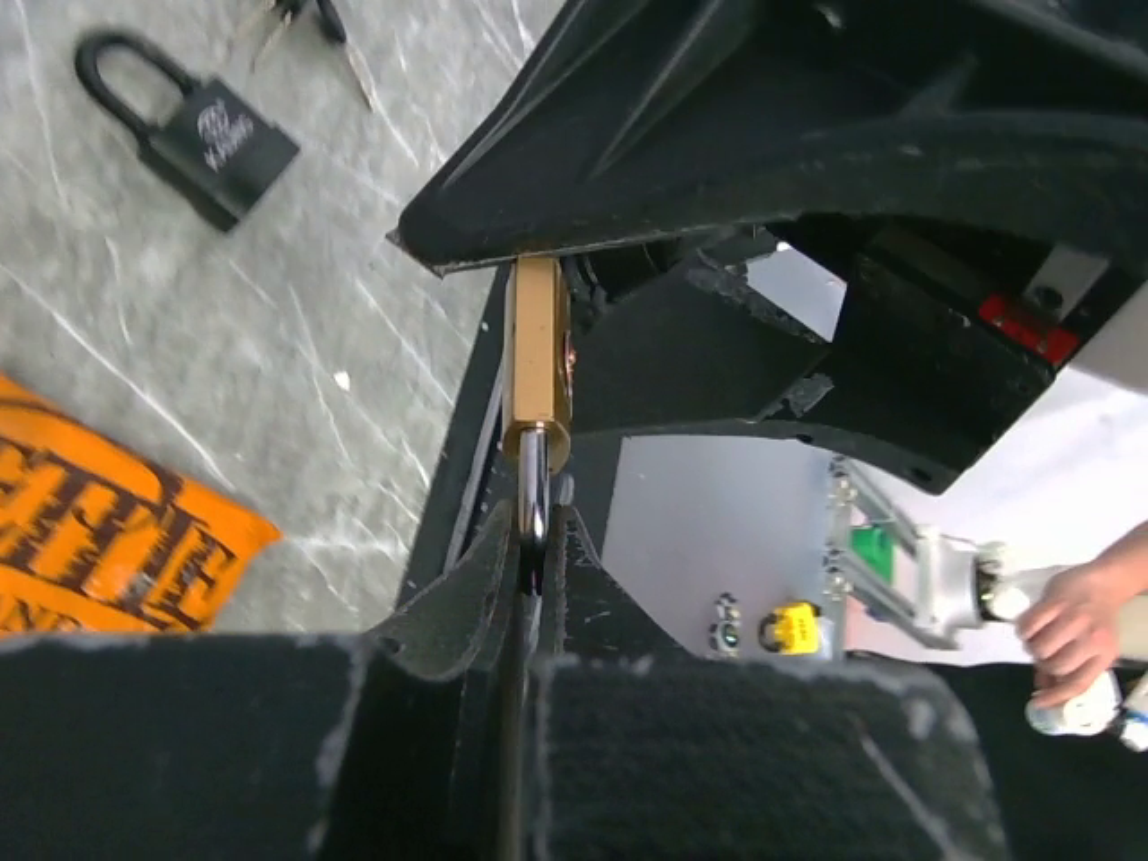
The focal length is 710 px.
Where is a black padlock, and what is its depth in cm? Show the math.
Location: (217, 151)
Edge pixels: (138, 155), (205, 80)
Size in pixels = √((205 - 138)² + (155 - 80)²) = 101 px
Real size ≈ 4.5 cm
Depth = focal length × real size / size in pixels = 710 × 4.5 / 101 = 31.6 cm
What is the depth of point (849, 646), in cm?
84.4
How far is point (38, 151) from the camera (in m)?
0.281
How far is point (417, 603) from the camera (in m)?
0.090
